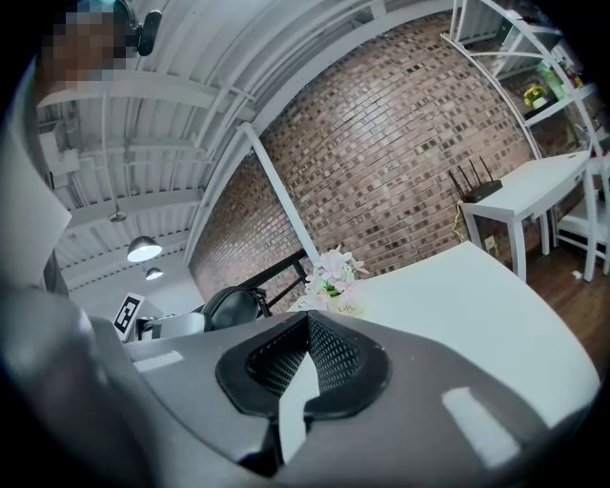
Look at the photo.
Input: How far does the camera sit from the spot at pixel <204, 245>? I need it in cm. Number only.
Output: 296.0
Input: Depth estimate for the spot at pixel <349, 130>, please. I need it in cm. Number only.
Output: 96.9
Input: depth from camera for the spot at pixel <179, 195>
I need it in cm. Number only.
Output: 204.1
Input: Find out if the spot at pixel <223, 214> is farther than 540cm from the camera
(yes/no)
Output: No
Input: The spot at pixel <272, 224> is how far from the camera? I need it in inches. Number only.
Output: 64.8
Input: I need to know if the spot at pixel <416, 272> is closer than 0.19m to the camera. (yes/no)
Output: No
